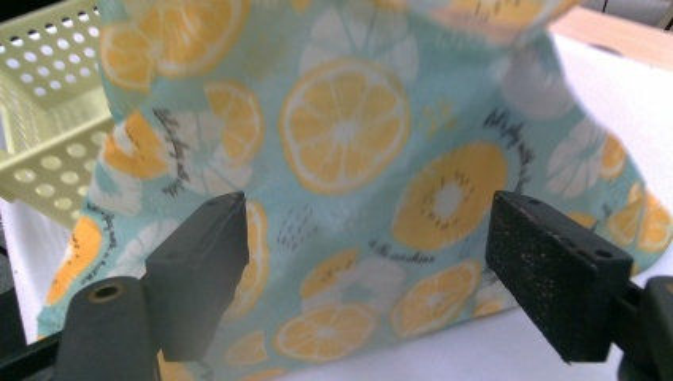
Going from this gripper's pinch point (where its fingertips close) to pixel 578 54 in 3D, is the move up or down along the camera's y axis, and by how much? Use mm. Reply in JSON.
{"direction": "up", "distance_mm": 134}

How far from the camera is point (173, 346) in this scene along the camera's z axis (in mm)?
69

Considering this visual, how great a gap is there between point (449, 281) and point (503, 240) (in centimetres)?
8.5

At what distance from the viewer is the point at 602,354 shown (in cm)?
6.8

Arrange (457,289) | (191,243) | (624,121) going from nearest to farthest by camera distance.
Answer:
(191,243), (457,289), (624,121)

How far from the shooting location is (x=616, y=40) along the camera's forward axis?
14.28 inches

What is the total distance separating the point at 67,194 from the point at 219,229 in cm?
20.4

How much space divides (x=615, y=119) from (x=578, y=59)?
0.271 ft

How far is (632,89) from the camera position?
0.288 metres

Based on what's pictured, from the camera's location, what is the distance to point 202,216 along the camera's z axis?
82mm

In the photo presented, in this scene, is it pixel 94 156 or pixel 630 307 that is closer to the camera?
pixel 630 307

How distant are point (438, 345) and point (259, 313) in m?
0.098

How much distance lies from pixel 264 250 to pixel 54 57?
0.348 metres

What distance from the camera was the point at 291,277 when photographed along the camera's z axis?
0.493ft

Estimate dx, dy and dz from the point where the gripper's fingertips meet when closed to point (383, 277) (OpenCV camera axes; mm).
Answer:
(13, 34, 48)

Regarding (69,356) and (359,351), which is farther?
(359,351)

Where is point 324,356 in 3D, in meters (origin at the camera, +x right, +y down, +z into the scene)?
(-0.006, 0.086, 0.178)

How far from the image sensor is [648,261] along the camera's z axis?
0.192 meters

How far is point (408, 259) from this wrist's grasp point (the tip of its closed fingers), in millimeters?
57

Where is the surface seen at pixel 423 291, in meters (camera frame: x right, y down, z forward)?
(0.043, 0.050, 0.169)

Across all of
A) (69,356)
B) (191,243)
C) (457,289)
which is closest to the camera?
(69,356)

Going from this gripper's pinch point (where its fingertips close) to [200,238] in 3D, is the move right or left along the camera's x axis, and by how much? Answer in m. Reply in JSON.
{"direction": "left", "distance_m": 0.038}

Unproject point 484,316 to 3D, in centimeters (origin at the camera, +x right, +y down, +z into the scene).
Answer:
(8.3, 7.0, 19.1)

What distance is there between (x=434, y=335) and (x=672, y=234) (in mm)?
148

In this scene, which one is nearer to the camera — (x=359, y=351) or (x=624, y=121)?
(x=359, y=351)

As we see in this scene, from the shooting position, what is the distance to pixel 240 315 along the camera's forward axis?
152 mm

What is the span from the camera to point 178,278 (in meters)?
0.065
